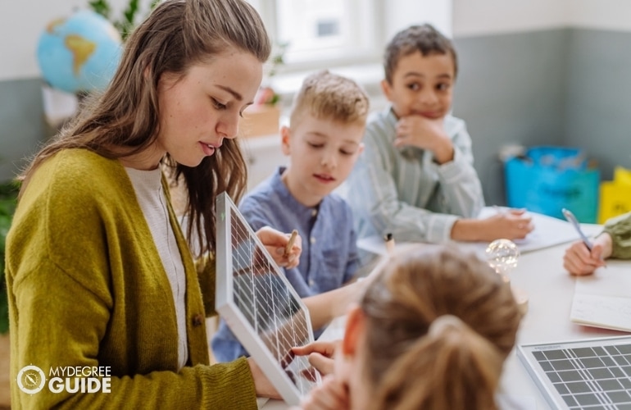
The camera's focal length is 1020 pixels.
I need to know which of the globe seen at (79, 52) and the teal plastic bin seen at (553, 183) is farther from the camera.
the teal plastic bin
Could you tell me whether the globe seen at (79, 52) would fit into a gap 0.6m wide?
yes
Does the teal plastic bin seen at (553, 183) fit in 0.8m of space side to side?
yes
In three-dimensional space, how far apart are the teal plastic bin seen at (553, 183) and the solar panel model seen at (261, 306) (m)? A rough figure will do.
2.5m
